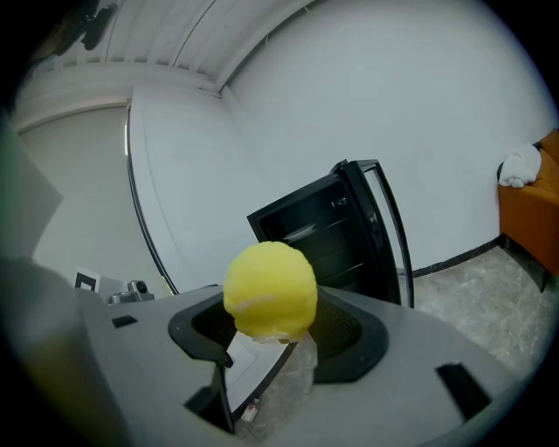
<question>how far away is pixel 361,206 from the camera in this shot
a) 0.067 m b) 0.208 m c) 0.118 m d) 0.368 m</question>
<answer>d</answer>
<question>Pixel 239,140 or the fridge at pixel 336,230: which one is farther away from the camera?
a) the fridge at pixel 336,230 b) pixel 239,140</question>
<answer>b</answer>
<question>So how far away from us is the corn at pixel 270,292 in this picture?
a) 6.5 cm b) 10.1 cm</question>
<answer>a</answer>
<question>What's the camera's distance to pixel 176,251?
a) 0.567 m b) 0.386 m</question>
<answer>a</answer>
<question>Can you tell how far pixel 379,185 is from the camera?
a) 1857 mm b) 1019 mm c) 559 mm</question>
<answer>c</answer>
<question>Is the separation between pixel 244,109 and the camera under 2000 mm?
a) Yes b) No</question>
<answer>a</answer>
